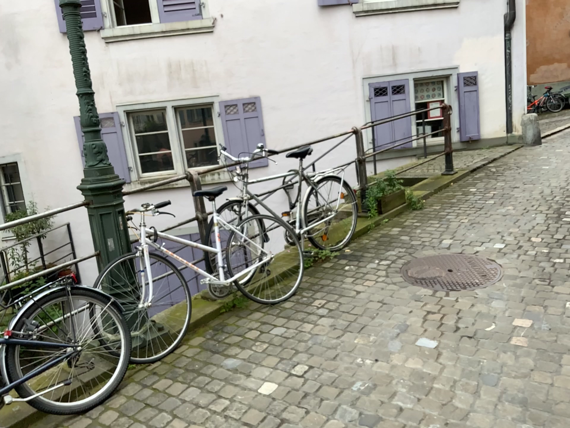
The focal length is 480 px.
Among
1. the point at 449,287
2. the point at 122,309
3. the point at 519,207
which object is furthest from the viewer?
the point at 519,207

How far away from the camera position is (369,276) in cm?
367

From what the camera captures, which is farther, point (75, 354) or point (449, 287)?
point (449, 287)

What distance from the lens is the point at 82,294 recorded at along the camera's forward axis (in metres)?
2.63

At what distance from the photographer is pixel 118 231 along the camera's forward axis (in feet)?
9.45

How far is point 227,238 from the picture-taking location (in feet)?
11.1

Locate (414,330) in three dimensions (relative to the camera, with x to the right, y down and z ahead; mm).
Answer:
(785, 677, 2805)

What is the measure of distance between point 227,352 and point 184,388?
373 mm

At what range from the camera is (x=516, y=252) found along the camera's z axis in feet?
12.1

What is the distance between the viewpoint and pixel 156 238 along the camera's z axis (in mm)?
3049

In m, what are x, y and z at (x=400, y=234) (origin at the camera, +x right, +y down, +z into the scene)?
(1.14, 0.19, 4.51)

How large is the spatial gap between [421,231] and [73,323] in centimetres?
312

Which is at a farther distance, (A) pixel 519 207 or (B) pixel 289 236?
(A) pixel 519 207

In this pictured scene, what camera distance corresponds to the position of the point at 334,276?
3781 mm

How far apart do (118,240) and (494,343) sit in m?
2.21

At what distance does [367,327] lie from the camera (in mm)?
2914

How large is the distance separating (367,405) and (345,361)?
1.29ft

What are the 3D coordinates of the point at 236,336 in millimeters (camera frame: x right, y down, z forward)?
(-280, 777, 3043)

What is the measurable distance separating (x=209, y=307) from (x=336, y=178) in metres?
1.58

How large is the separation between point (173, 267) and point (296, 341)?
3.04 feet

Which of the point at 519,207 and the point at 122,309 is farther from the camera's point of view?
the point at 519,207

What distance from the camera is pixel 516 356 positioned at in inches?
95.4

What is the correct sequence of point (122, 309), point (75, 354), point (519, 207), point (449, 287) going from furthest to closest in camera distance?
point (519, 207) > point (449, 287) > point (122, 309) > point (75, 354)
